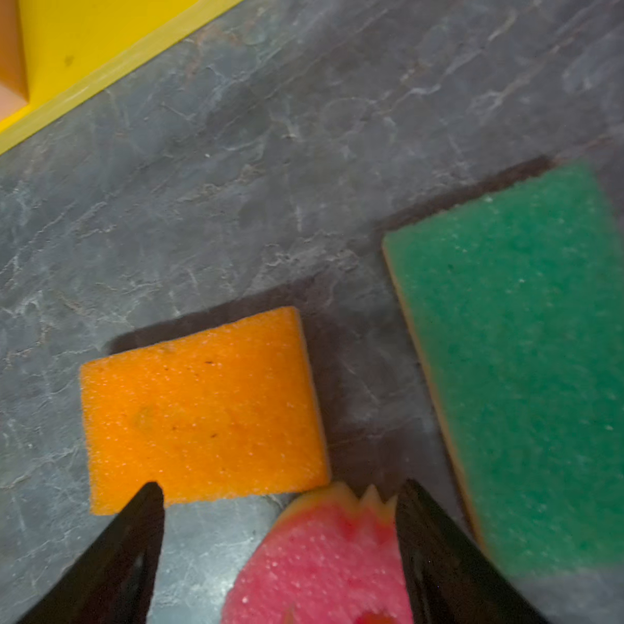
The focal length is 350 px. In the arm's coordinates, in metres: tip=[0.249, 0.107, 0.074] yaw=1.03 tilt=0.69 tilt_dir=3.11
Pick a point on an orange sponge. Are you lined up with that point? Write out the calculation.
Orange sponge: pixel (203, 411)
Spot straight below the gripper: (312, 455)
Offset right in the image ≈ -0.049 m
Offset up in the image ≈ 0.013 m
Image right, in the arm's axes = (cos(yaw), sin(yaw)) = (cos(1.03), sin(1.03)) = (0.515, 0.857)
Image up, in the arm's axes = (-sin(yaw), cos(yaw)) = (-0.857, 0.515)
Move = offset right × image right + offset up × image up = -0.049 × (0.515, 0.857) + 0.013 × (-0.857, 0.515) = (-0.036, -0.035) m
Target = tip + move = (0.249, 0.107) + (-0.036, -0.035) = (0.213, 0.072) m
Distance to move = √((-0.036)² + (-0.035)²) = 0.050 m
Lined up (within 0.02 m)? 0.050 ≥ 0.02, so no
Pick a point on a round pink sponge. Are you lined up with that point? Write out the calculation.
Round pink sponge: pixel (321, 557)
Spot straight below the gripper: (312, 455)
Offset right in the image ≈ 0.007 m
Offset up in the image ≈ -0.024 m
Image right, in the arm's axes = (cos(yaw), sin(yaw)) = (cos(1.03), sin(1.03)) = (0.515, 0.857)
Image up, in the arm's axes = (-sin(yaw), cos(yaw)) = (-0.857, 0.515)
Move = offset right × image right + offset up × image up = 0.007 × (0.515, 0.857) + (-0.024) × (-0.857, 0.515) = (0.024, -0.006) m
Target = tip + move = (0.249, 0.107) + (0.024, -0.006) = (0.273, 0.101) m
Distance to move = √(0.024² + (-0.006)²) = 0.025 m
Lined up (within 0.02 m)? 0.025 ≥ 0.02, so no
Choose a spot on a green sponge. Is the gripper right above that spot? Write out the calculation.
Green sponge: pixel (564, 378)
Spot straight below the gripper: (312, 455)
Offset right in the image ≈ 0.082 m
Offset up in the image ≈ 0.030 m
Image right, in the arm's axes = (cos(yaw), sin(yaw)) = (cos(1.03), sin(1.03)) = (0.515, 0.857)
Image up, in the arm's axes = (-sin(yaw), cos(yaw)) = (-0.857, 0.515)
Move = offset right × image right + offset up × image up = 0.082 × (0.515, 0.857) + 0.030 × (-0.857, 0.515) = (0.017, 0.086) m
Target = tip + move = (0.249, 0.107) + (0.017, 0.086) = (0.266, 0.193) m
Distance to move = √(0.017² + 0.086²) = 0.088 m
Lined up (within 0.02 m)? 0.088 ≥ 0.02, so no
